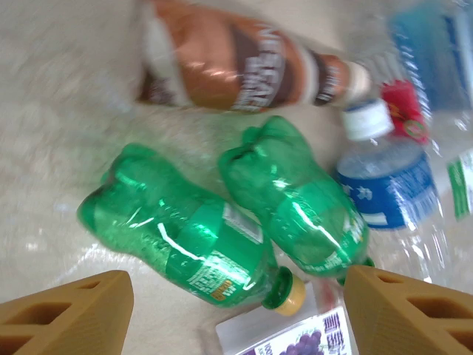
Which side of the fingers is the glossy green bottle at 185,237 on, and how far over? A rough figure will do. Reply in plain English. 0.03 metres left.
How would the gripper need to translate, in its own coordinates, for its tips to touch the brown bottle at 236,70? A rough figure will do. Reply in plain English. To get to the brown bottle at 236,70: 0.00 metres right, 0.06 metres up and 0.09 metres forward.
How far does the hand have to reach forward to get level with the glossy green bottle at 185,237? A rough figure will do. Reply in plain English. Approximately 0.06 metres.
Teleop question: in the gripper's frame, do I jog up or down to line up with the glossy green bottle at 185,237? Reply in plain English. For pointing at the glossy green bottle at 185,237, the required vertical shift in the gripper's frame is down.
